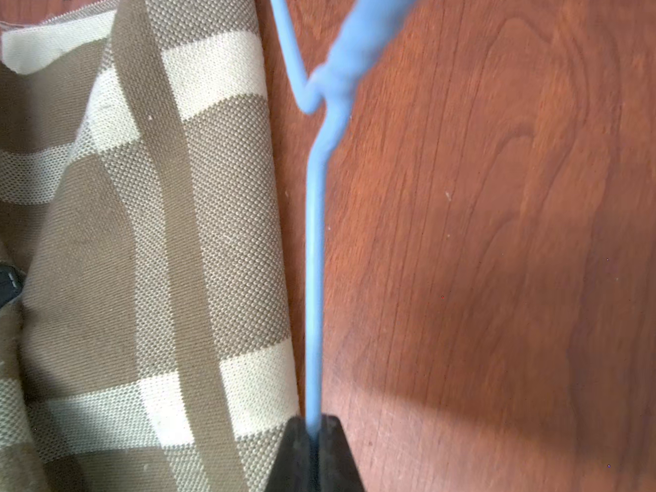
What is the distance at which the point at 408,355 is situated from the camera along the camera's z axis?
0.160 m

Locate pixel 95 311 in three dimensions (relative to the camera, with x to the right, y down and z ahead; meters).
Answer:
(-0.133, 0.035, 0.187)

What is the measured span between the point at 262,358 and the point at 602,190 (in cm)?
16.6

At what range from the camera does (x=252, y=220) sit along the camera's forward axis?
0.543 feet

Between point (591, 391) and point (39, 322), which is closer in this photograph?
point (591, 391)

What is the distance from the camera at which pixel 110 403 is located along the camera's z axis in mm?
175

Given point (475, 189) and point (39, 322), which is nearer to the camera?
point (475, 189)

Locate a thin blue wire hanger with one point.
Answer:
(314, 266)

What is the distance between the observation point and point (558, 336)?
14.6cm

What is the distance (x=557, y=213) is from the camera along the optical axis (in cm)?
15.1

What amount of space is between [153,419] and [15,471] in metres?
0.073

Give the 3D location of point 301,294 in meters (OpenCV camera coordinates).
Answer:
(-0.014, 0.024, 0.174)

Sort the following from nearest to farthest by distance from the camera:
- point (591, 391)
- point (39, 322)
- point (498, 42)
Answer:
1. point (591, 391)
2. point (498, 42)
3. point (39, 322)

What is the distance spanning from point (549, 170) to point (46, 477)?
0.301 m

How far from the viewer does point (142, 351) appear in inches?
6.88

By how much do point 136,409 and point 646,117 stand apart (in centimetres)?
27.1

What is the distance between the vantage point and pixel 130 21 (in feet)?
0.572

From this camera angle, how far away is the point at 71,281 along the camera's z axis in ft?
0.631
